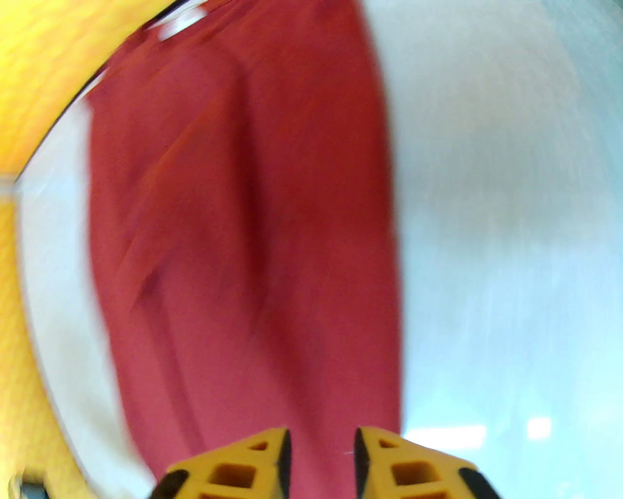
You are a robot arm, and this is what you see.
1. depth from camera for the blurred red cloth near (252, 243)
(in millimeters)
184 millimeters
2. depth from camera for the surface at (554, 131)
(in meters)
0.116 meters
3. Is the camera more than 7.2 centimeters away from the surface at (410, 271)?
yes
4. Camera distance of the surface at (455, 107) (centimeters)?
13.6 centimeters
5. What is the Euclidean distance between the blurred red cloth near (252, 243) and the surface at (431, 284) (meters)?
0.100 meters
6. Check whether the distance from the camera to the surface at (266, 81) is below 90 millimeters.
no
